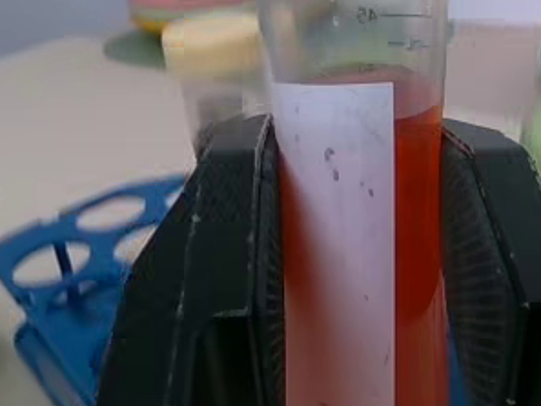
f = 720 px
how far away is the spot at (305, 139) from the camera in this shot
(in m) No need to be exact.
0.09 m.
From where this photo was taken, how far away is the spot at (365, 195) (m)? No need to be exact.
0.09 m, roughly.
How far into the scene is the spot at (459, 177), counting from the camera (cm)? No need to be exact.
Roughly 9 cm from the viewpoint.
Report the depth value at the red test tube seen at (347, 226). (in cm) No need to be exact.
Maybe 9 cm.
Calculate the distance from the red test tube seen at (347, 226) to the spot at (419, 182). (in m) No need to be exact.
roughly 0.01 m
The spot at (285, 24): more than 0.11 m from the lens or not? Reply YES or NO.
NO
